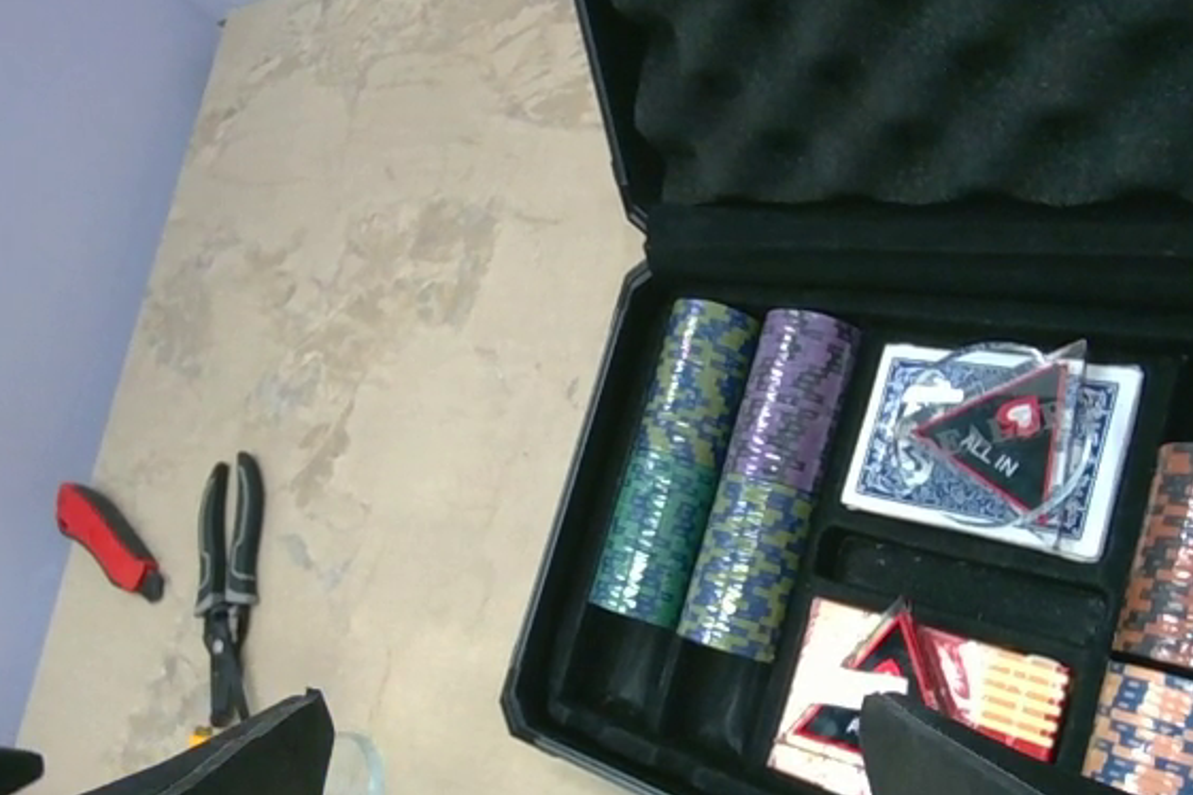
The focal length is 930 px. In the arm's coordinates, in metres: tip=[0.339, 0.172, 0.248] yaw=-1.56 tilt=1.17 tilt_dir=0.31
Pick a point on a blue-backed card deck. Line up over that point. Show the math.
Blue-backed card deck: at (902, 485)
Going straight down, the gripper lands at: (972, 750)
Offset right in the image ≈ -0.005 m
Offset up in the image ≈ 0.093 m
Image right, in the arm's axes = (cos(yaw), sin(yaw)) = (cos(-1.56), sin(-1.56)) = (0.011, -1.000)
Image up, in the arm's axes = (-sin(yaw), cos(yaw)) = (1.000, 0.011)
Move = offset right × image right + offset up × image up = -0.005 × (0.011, -1.000) + 0.093 × (1.000, 0.011) = (0.093, 0.006) m
Target = tip + move = (0.339, 0.172) + (0.093, 0.006) = (0.432, 0.178) m
Distance to move = √(0.093² + 0.006²) = 0.093 m
Lined up already (within 0.02 m)? 0.093 ≥ 0.02, so no
